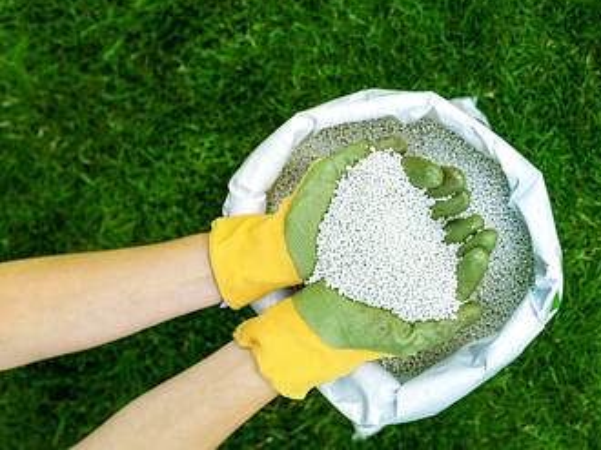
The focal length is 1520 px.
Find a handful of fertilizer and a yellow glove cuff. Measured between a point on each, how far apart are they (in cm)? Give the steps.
Handful of fertilizer: at (403, 237), depth ≈ 137.4 cm
Yellow glove cuff: at (294, 350), depth ≈ 131.3 cm
Difference across the image ≈ 13.3 cm
Depth difference = 137.4 − 131.3 = 6.1 cm
Total distance = √(difference across the image² + depth difference²) = √(13.3² + 6.1²) = 14.6 cm
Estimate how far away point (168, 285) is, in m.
1.339
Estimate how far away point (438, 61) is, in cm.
157.0
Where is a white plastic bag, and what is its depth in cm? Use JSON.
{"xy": [476, 356], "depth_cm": 139.2}
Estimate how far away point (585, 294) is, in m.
1.570
